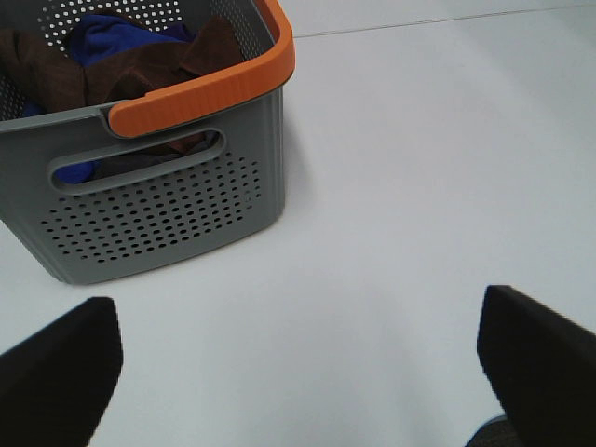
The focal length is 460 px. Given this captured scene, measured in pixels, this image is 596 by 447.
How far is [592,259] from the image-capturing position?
1.405 feet

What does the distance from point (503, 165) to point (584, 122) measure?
0.137 m

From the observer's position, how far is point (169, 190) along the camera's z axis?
0.357 metres

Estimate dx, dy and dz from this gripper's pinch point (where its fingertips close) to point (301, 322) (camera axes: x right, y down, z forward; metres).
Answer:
(0.004, 0.071, 0.273)

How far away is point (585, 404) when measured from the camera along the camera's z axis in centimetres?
8.2

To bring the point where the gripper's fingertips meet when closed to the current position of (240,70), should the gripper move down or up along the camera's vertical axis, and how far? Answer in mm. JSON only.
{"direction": "up", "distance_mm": 119}

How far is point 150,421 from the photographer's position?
0.345m

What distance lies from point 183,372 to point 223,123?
19.9 cm

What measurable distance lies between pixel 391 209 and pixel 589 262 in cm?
18.4

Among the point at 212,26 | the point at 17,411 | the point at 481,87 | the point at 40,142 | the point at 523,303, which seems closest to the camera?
the point at 17,411

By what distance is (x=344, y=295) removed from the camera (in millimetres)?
410

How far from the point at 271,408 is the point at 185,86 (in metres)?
0.241

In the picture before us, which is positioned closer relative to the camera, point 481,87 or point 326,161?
point 326,161

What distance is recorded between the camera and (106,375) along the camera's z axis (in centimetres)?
11.1

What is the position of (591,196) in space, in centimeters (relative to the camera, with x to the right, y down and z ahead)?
(30.5, -0.7, 48.0)

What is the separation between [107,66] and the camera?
50.7 centimetres

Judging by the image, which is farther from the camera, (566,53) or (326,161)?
(566,53)

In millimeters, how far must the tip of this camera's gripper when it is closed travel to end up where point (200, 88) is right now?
213

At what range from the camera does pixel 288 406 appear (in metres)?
0.349

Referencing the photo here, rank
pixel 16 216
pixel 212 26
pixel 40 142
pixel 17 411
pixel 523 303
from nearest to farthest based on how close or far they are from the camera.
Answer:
pixel 17 411 < pixel 523 303 < pixel 40 142 < pixel 16 216 < pixel 212 26

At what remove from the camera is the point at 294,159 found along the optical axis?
0.530m

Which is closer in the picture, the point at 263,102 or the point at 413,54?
the point at 263,102

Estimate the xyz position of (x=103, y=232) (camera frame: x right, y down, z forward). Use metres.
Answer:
(-0.153, 0.023, 0.368)

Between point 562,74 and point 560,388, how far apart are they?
65.4cm

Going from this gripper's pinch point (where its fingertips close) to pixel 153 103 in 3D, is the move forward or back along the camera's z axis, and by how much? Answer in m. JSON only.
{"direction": "forward", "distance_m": 0.167}

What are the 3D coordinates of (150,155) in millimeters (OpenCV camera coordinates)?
(-134, -44, 423)

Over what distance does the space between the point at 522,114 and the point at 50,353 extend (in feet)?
1.968
